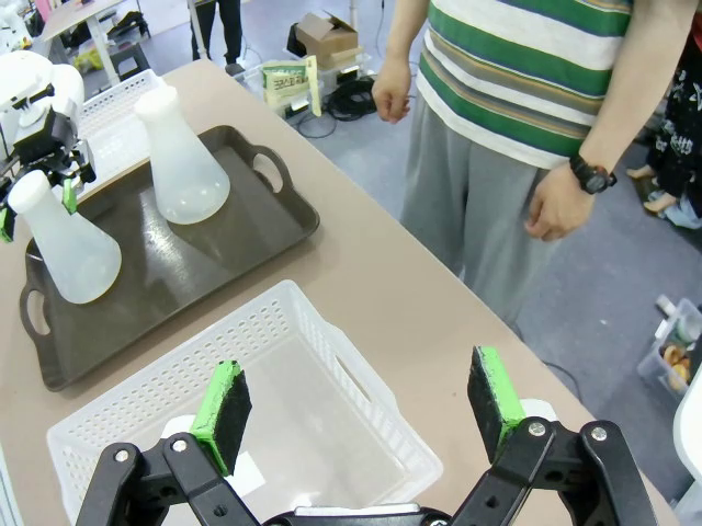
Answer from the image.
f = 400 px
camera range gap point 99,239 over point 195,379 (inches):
2.5
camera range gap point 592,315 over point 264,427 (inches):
37.0
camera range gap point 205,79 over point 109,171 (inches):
6.5
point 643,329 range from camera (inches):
48.9
